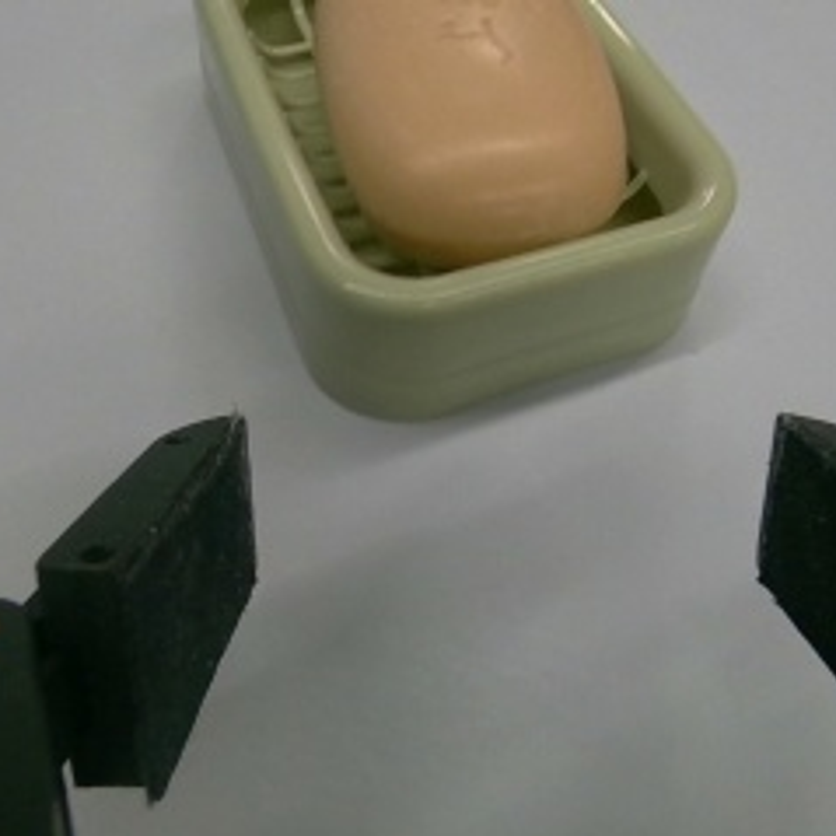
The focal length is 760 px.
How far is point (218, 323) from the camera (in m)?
0.156
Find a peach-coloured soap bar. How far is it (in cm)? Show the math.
Position in the image: (466, 110)
Endpoints: (334, 134), (624, 134)
Size in the image = 624 - 334 = 290 px
Real size ≈ 5.3 cm
Distance = focal length * real size / size in the image = 760 * 5.3 / 290 = 13.9 cm
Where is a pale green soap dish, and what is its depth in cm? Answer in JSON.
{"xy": [508, 306], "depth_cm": 12.8}
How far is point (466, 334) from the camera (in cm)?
13.0
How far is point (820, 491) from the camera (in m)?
0.085
